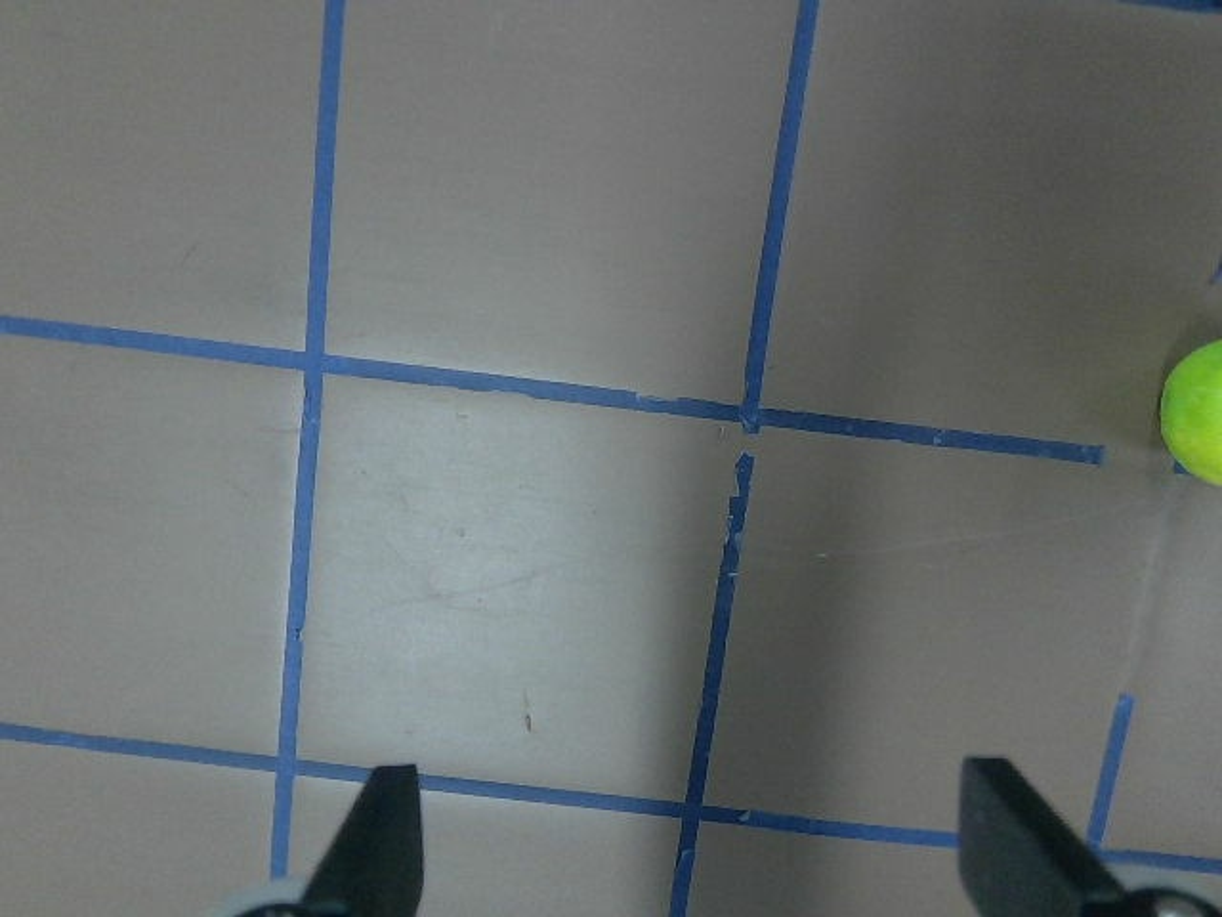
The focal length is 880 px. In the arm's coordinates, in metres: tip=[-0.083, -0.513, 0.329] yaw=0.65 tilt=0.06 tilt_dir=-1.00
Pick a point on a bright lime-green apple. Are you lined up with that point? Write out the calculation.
Bright lime-green apple: pixel (1190, 409)
Spot straight below the gripper: (641, 465)
Gap right in the image ≈ 0.274 m
Gap up in the image ≈ 0.033 m
Image right, in the arm's axes = (cos(yaw), sin(yaw)) = (cos(0.65), sin(0.65)) = (0.796, 0.605)
Image up, in the arm's axes = (-sin(yaw), cos(yaw)) = (-0.605, 0.796)
Move = gap right × image right + gap up × image up = 0.274 × (0.796, 0.605) + 0.033 × (-0.605, 0.796) = (0.198, 0.192) m
New position = tip + move = (-0.083, -0.513) + (0.198, 0.192) = (0.115, -0.321) m
Length of the move = √(0.198² + 0.192²) = 0.276 m
Lined up (within 0.02 m)? 0.276 ≥ 0.02, so no
